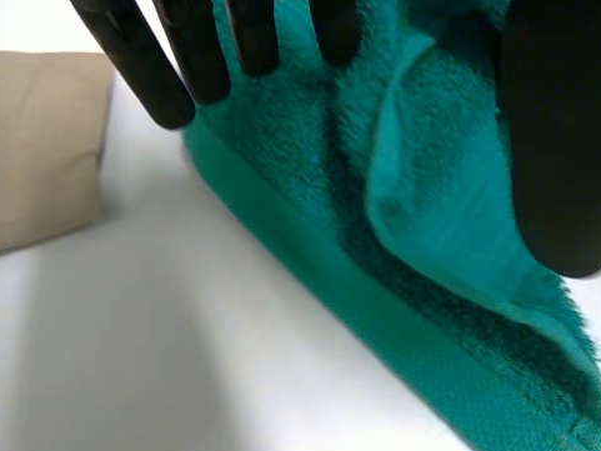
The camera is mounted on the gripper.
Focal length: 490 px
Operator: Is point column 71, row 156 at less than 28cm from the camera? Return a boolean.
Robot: True
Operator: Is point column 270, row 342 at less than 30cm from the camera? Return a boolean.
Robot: True
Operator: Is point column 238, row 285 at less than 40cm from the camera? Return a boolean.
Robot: True
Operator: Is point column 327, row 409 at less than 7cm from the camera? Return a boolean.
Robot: False
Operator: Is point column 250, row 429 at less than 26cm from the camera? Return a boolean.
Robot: True
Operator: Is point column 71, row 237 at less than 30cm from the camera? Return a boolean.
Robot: True
